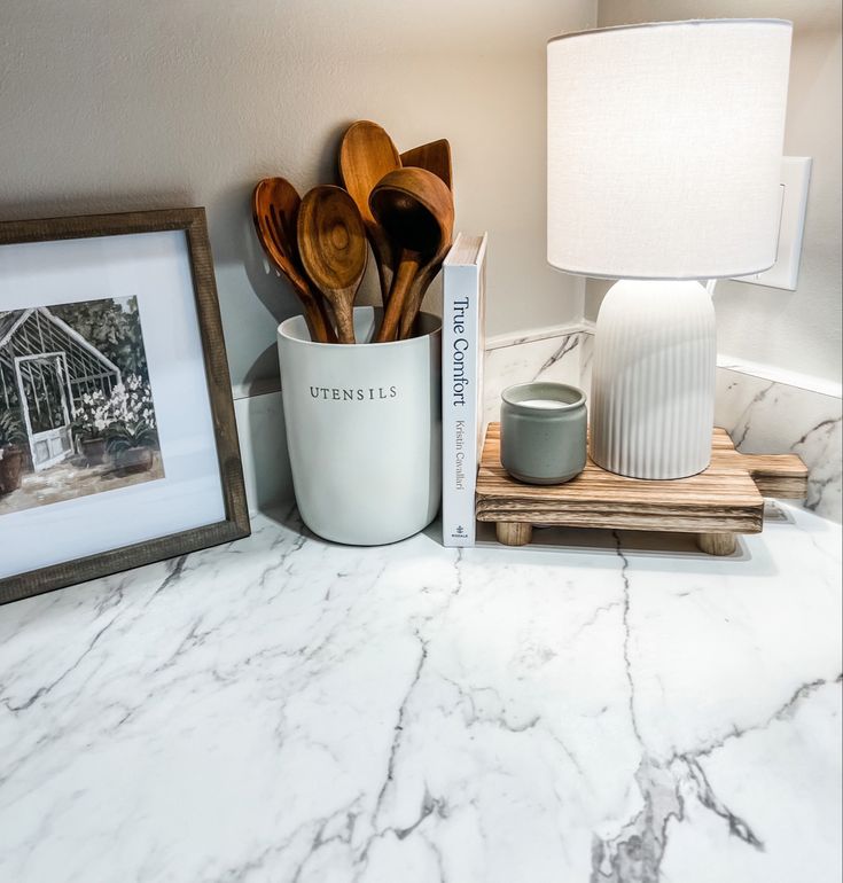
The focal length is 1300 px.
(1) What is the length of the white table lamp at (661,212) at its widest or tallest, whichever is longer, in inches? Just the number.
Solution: 14.6
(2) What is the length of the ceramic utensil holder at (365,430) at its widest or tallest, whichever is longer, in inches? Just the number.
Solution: 8.1
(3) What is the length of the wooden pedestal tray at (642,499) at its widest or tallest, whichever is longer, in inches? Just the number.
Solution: 11.4
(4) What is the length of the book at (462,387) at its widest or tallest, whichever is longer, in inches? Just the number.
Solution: 10.6
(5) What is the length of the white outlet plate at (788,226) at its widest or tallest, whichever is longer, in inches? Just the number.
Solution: 4.7
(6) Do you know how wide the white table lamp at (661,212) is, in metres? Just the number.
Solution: 0.188
